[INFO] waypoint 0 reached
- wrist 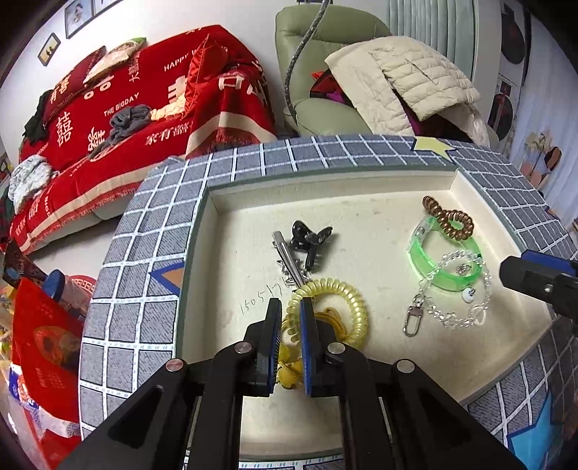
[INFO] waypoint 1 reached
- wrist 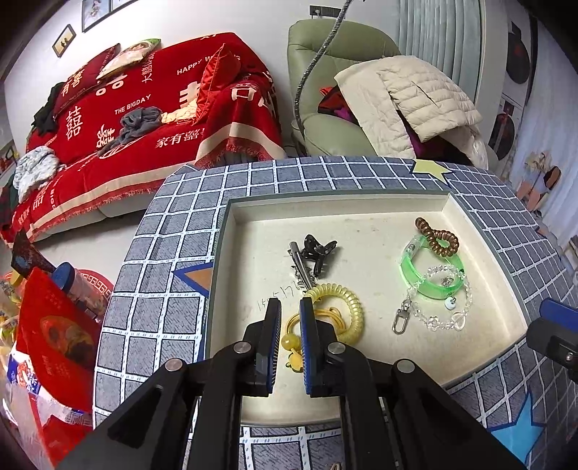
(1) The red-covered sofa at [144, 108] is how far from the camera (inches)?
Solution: 35.0in
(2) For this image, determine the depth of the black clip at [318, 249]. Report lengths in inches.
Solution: 7.9in
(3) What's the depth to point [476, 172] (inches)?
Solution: 14.5in
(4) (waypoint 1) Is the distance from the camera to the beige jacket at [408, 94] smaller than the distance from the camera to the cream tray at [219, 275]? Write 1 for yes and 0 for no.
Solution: 0
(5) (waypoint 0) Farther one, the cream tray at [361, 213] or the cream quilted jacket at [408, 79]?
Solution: the cream quilted jacket
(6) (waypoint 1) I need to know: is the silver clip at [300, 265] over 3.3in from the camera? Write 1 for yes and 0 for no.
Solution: 1
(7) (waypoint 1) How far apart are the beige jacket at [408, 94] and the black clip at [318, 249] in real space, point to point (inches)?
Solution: 23.9in
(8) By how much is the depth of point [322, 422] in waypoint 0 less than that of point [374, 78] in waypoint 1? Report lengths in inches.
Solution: 16.8in
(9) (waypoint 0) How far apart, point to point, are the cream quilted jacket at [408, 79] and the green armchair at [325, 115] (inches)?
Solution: 10.6in
